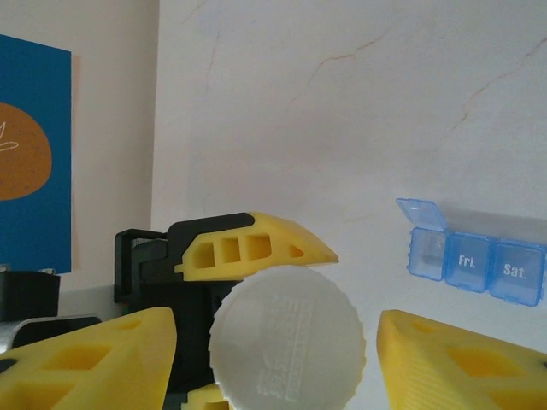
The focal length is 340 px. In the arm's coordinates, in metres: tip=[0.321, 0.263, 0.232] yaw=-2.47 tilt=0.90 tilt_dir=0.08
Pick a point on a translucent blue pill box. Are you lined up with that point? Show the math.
Translucent blue pill box: at (473, 262)
Going straight down, the gripper lands at: (276, 324)
Gap right in the image ~ -0.006 m (as if seen from straight overhead; perspective puts the point's pixel right of the landing spot)
Gap up in the image ~ -0.007 m (as if seen from straight overhead; perspective puts the point's pixel above the landing spot)
Image right, in the arm's axes = (cos(yaw), sin(yaw)) = (cos(-2.47), sin(-2.47)) = (-0.783, -0.622)
Image up, in the arm's axes = (-sin(yaw), cos(yaw)) = (0.622, -0.783)
Move = gap right * image right + gap up * image up = -0.006 * (-0.783, -0.622) + (-0.007) * (0.622, -0.783) = (0.000, 0.009) m
New position = tip + move = (0.321, 0.263) + (0.000, 0.009) = (0.321, 0.272) m
Length of the move = sqrt(0.000**2 + 0.009**2) = 0.009 m
Lined up (within 0.02 m)? 0.009 < 0.02, so yes
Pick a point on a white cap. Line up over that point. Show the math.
White cap: at (287, 343)
Going straight down, the gripper lands at: (276, 324)
Gap right in the image ~ 0.008 m
Gap up in the image ~ -0.001 m
Image right, in the arm's axes = (cos(yaw), sin(yaw)) = (cos(-2.47), sin(-2.47)) = (-0.783, -0.622)
Image up, in the arm's axes = (-sin(yaw), cos(yaw)) = (0.622, -0.783)
Move = gap right * image right + gap up * image up = 0.008 * (-0.783, -0.622) + (-0.001) * (0.622, -0.783) = (-0.007, -0.004) m
New position = tip + move = (0.321, 0.263) + (-0.007, -0.004) = (0.314, 0.259) m
Length of the move = sqrt((-0.007)**2 + (-0.004)**2) = 0.008 m
Lined up already (within 0.02 m)? 0.008 < 0.02, so yes
